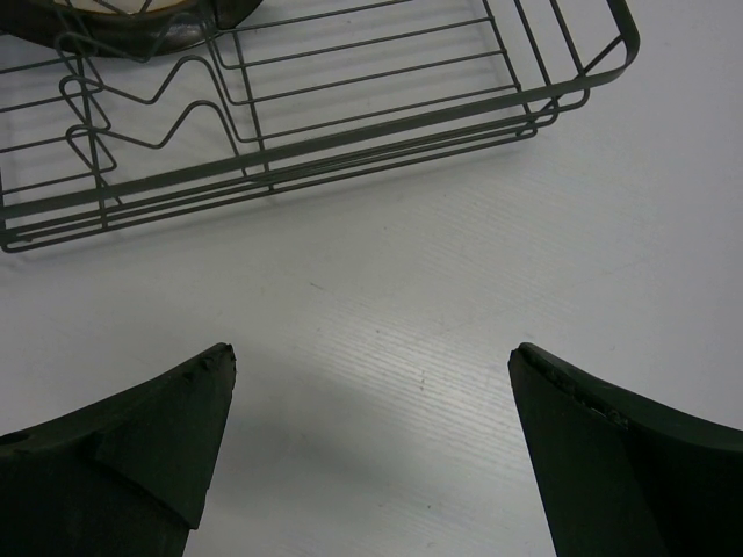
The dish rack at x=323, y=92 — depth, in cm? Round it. 34
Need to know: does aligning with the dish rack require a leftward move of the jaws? yes
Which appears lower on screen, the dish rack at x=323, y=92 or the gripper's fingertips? the gripper's fingertips
